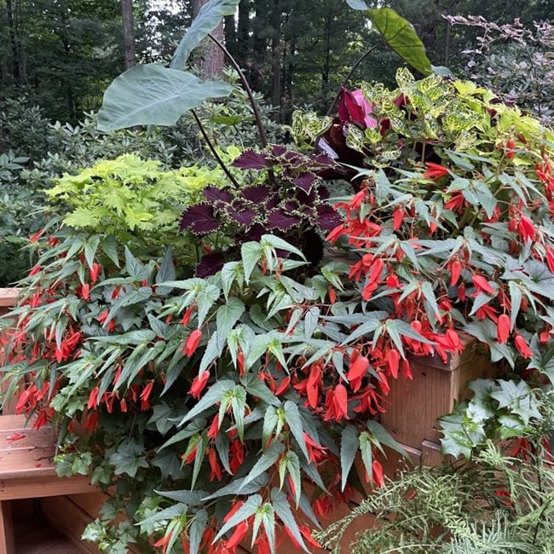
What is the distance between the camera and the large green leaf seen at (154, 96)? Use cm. 192.0
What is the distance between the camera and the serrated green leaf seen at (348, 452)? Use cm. 155.9
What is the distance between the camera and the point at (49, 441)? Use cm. 216.5
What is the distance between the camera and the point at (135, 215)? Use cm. 195.6
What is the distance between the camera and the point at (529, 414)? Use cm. 153.5
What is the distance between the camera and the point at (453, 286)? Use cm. 167.9
